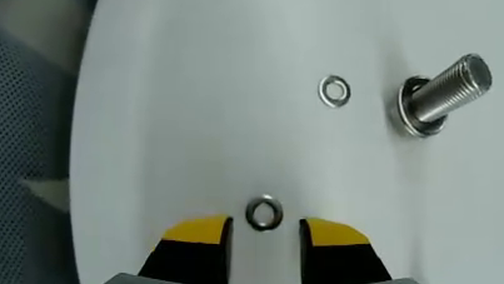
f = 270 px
In the real world, how wide is the washer? No need to be exact. 2 centimeters
For this image, determine the depth of the large upright bolt. No need to be exact. 10 centimeters
